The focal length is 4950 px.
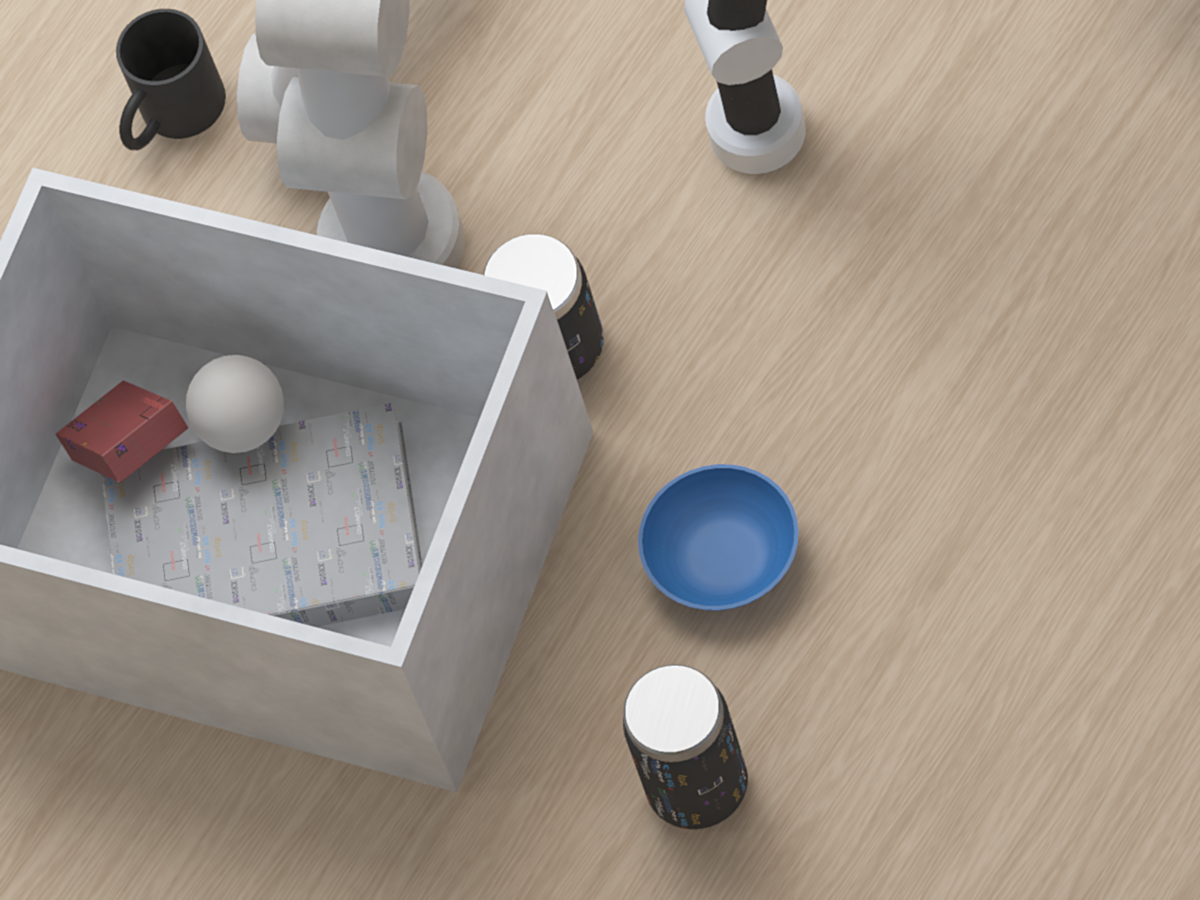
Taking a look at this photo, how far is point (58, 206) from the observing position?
360.0cm

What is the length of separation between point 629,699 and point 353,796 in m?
0.258

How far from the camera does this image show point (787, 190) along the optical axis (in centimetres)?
373.7

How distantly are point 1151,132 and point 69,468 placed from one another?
0.850 metres

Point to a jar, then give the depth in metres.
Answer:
[684,747], 3.396 metres

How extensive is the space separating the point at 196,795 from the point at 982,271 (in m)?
0.699

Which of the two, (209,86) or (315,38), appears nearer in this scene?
(315,38)

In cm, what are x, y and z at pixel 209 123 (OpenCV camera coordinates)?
(-30.2, -25.3, 383.5)

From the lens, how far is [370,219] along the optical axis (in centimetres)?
366.2

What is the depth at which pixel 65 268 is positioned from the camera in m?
3.655

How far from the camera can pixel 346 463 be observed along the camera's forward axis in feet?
11.964

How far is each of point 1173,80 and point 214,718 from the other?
34.10 inches

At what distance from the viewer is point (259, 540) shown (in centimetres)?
362.8

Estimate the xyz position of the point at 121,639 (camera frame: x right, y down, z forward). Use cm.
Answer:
(-33.8, 13.4, 350.3)

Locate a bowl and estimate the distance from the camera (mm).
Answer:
(718, 537), 3610 mm

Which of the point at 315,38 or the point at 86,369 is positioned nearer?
the point at 315,38

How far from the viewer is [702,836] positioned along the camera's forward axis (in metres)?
3.510

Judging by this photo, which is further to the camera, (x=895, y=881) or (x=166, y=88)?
(x=166, y=88)

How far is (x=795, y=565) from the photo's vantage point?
3595mm
